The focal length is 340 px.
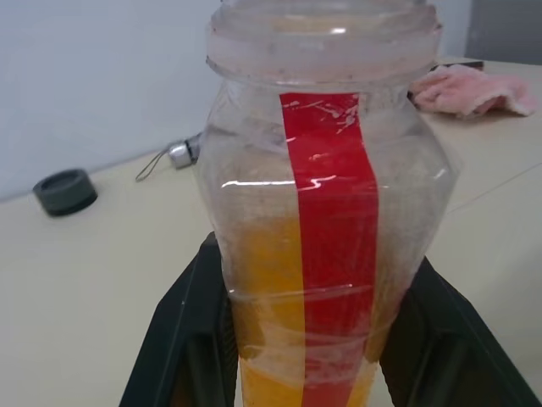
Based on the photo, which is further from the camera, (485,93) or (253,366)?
(485,93)

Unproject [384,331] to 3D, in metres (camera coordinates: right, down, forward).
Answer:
(0.022, 0.025, 0.067)

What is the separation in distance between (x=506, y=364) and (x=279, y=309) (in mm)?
41

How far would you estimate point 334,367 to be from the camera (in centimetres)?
6.7

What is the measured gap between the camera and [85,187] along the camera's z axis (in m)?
0.432

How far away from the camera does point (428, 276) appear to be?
0.219ft

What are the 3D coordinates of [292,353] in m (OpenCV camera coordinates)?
(0.004, 0.029, 0.066)

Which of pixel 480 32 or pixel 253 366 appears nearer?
pixel 253 366

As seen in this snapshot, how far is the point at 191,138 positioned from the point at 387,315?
452 millimetres

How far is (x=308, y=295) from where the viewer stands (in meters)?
0.061

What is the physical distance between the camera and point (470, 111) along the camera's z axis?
0.456m

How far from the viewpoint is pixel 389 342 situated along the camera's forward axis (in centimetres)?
6.9

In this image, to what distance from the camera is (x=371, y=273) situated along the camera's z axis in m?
0.060

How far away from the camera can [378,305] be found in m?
0.062

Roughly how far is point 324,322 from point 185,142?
446 mm

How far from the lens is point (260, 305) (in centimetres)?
6.3

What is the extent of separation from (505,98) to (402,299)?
1.703 feet

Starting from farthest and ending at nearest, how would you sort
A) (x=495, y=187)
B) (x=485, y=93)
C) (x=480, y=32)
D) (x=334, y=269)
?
(x=480, y=32)
(x=485, y=93)
(x=495, y=187)
(x=334, y=269)

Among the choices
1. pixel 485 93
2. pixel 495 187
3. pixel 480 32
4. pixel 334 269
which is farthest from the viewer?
pixel 480 32

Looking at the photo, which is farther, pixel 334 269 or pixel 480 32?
pixel 480 32

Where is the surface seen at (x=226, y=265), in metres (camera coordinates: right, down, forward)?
(-0.009, 0.011, 0.064)
